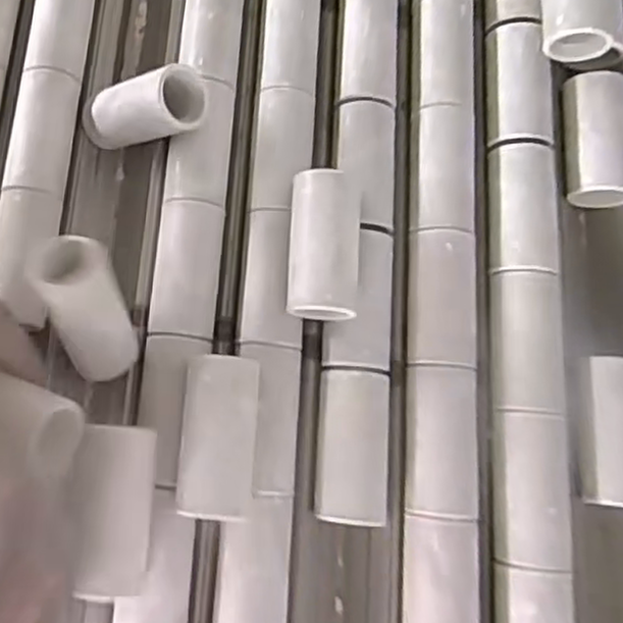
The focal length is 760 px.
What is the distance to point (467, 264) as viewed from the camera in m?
0.478

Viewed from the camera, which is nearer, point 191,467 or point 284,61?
point 191,467

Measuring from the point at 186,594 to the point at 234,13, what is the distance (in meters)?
0.347

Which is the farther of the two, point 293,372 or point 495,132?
point 495,132

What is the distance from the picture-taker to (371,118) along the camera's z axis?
1.598 feet

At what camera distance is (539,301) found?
0.478 meters

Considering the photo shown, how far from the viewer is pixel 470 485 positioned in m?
0.458

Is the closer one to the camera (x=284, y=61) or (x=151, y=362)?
(x=151, y=362)

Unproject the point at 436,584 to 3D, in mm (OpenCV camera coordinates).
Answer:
(64, 143, 446)

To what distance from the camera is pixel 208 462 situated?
0.416 metres

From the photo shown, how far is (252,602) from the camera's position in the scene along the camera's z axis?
431 millimetres

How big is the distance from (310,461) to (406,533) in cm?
6.4

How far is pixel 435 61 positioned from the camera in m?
0.501

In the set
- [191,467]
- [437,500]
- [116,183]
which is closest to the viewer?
[191,467]

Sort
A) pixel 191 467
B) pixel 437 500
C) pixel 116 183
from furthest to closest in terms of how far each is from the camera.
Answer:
pixel 116 183
pixel 437 500
pixel 191 467

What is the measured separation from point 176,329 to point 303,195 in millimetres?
108

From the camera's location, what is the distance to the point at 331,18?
0.519m

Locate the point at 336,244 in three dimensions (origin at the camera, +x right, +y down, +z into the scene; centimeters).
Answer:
(1.4, -3.9, 43.9)

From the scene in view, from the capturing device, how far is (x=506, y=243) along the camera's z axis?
49.3cm

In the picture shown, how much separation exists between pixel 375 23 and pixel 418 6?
0.042 m

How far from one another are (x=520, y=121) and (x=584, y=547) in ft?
0.848

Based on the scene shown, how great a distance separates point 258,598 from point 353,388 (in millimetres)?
123

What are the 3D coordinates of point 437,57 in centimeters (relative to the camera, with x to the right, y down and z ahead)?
(8.3, -16.8, 50.3)
